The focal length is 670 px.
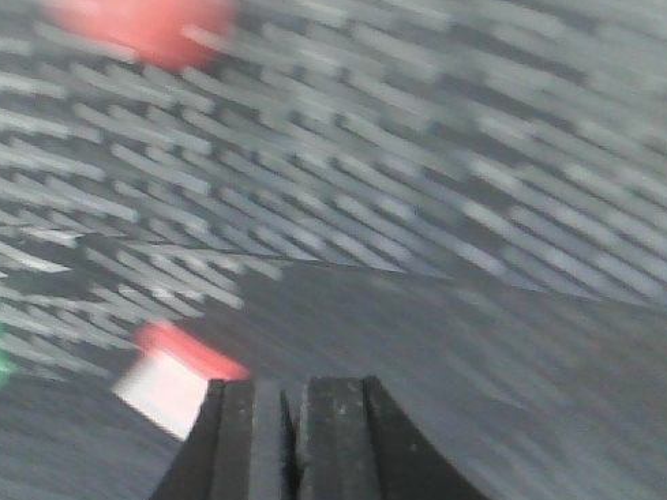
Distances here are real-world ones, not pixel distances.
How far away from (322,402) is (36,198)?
0.796 ft

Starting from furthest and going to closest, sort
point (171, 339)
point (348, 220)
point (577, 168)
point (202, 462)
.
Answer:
1. point (171, 339)
2. point (348, 220)
3. point (577, 168)
4. point (202, 462)

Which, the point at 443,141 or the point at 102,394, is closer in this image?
the point at 443,141

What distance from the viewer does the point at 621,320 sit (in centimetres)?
26.8

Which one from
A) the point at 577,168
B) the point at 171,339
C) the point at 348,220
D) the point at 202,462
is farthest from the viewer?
the point at 171,339

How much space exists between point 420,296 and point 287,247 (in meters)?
0.059

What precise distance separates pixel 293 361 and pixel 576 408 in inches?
4.64

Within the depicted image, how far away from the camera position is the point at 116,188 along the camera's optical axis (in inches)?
11.36

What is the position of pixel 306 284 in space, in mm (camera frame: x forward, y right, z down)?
(286, -12, 15)

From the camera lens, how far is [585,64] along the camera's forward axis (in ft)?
0.795

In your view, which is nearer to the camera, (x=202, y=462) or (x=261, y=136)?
(x=202, y=462)

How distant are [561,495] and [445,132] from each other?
164mm

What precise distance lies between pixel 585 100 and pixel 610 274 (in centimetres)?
6.6

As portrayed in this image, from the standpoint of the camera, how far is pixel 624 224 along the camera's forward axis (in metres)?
0.256

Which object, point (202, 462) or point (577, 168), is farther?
point (577, 168)

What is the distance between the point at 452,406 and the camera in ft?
0.959

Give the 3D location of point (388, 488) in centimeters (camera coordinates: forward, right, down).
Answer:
(7.8, 0.6, 2.7)

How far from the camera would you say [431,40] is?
248 millimetres

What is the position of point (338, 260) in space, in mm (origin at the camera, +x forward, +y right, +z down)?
(280, 2, 5)

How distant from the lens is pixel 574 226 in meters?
0.260

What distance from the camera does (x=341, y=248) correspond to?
27.9cm

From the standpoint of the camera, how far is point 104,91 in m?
0.276

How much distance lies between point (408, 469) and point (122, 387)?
264 mm
